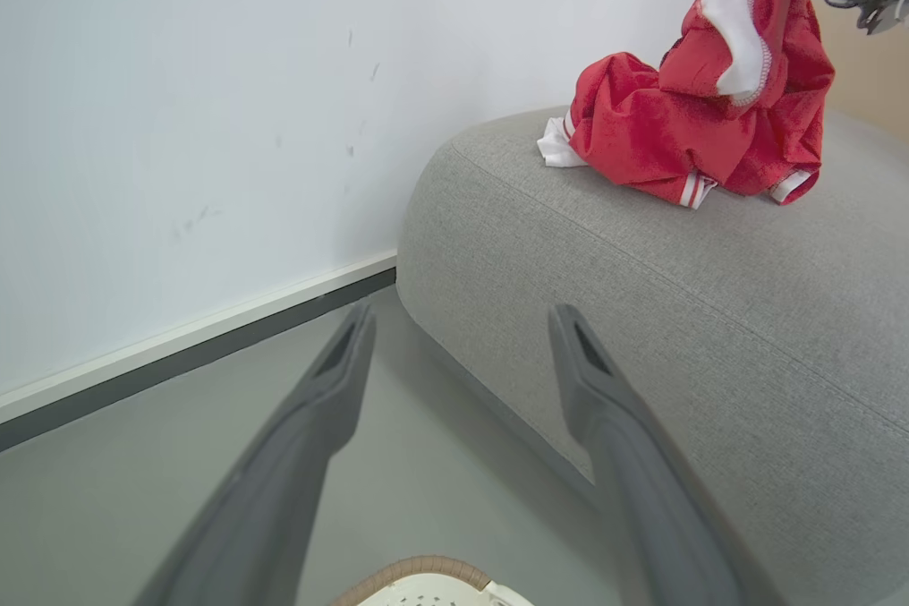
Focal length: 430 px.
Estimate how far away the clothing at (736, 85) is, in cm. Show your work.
Actual size ≈ 20.7 cm
Edges: (577, 85), (828, 85)
Size in the image = 828 - 577 = 251 px
Depth = focal length * actual size / size in the image = 430 * 20.7 / 251 = 35.5 cm
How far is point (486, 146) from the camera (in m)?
0.443
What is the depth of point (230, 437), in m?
0.485
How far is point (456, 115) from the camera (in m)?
0.629
